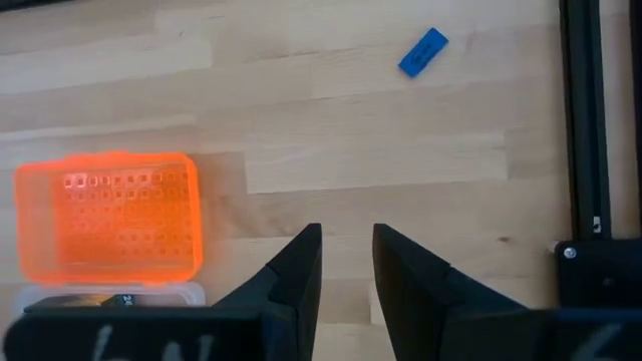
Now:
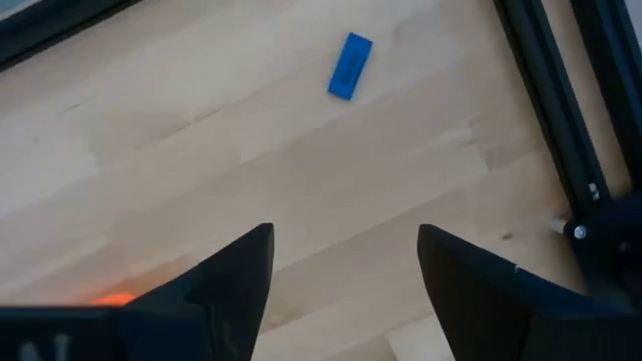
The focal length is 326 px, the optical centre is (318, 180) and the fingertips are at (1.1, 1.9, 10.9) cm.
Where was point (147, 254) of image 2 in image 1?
[217, 140]
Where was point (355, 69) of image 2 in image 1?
[425, 56]
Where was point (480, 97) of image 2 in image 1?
[522, 114]
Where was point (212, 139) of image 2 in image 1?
[297, 73]
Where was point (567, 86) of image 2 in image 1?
[601, 129]
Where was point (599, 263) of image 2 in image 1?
[578, 287]
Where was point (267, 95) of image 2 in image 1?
[351, 54]
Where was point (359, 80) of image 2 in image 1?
[426, 66]
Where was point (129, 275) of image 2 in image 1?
[198, 150]
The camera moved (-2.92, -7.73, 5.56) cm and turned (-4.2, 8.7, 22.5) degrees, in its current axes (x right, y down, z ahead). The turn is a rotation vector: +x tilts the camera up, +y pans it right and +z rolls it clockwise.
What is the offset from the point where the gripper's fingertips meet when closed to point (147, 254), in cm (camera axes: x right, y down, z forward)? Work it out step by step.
Same point in image 1: (217, 140)
Lens distortion: small
Without the rotation = (217, 140) rotated by (4.2, -8.7, -22.5) degrees = (147, 168)
Disparity in y = 168 - 254 = -86 px
Pixels from centre = 168 - 180 = -12 px
Depth = (focal length * move down - pixels from centre * move ahead) / disparity = (326 * (-7.73) - (-12) * 5.56) / (-86) = (-2519.98 - (-66.72)) / (-86) = -2453.26 / (-86) = 28.5 cm
Right of the camera = (x - centre x) * depth / focal length = (147 - 318) * 28.5 / 326 = -14.9 cm
Down from the camera = (y - centre y) * depth / focal length = (254 - 180) * 28.5 / 326 = 6.5 cm
From the fingertips = (right, down, depth) - fingertips = (-14.9, 6.5, 28.5) - (1.1, 1.9, 10.9) = (-16.0, 4.6, 17.6) cm
Between the fingers? no
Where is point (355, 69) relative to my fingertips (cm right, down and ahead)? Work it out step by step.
Same point in image 1: (425, 56)
Lens distortion: small
Without the rotation = (425, 56) rotated by (4.2, -8.7, -22.5) degrees = (316, 9)
Disparity in y = 9 - 69 = -60 px
Pixels from centre = 9 - 180 = -171 px
Depth = (focal length * move down - pixels from centre * move ahead) / disparity = (326 * (-7.73) - (-171) * 5.56) / (-60) = (-2519.98 - (-950.76)) / (-60) = -1569.22 / (-60) = 26.2 cm
Right of the camera = (x - centre x) * depth / focal length = (355 - 318) * 26.2 / 326 = 3.0 cm
Down from the camera = (y - centre y) * depth / focal length = (69 - 180) * 26.2 / 326 = -8.9 cm
From the fingertips = (right, down, depth) - fingertips = (3.0, -8.9, 26.2) - (1.1, 1.9, 10.9) = (1.9, -10.8, 15.3) cm
Between the fingers? no
